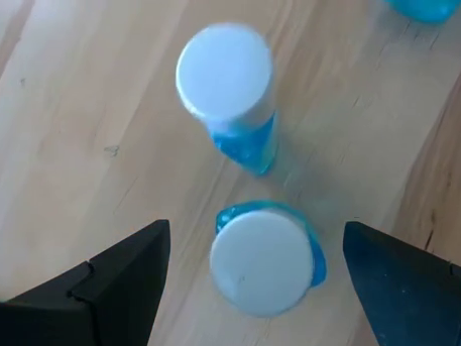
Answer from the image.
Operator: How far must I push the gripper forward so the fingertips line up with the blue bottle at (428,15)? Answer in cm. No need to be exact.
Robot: 7
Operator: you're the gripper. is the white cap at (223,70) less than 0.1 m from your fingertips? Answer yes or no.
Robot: Yes.
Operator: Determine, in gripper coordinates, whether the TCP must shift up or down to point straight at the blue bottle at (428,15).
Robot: up
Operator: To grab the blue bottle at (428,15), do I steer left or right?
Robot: right
